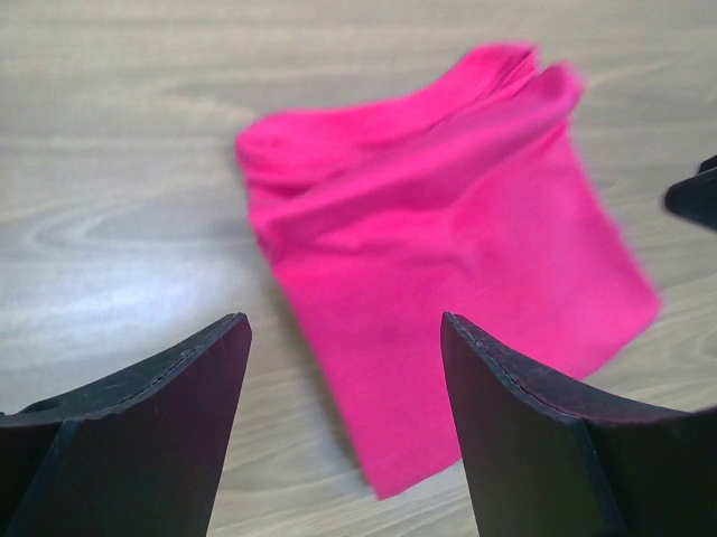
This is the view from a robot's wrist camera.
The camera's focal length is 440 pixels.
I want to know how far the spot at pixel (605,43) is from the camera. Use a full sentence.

The spot at pixel (605,43) lies at roughly 34.0 centimetres from the camera.

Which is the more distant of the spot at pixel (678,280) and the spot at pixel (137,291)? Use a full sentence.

Of the spot at pixel (678,280) and the spot at pixel (137,291), the camera is farther from the spot at pixel (678,280).

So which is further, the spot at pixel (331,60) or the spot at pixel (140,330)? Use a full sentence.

As for the spot at pixel (331,60) and the spot at pixel (140,330), the farther away is the spot at pixel (331,60).

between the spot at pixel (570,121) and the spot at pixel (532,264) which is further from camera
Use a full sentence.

Between the spot at pixel (570,121) and the spot at pixel (532,264), the one lying at greater depth is the spot at pixel (570,121).

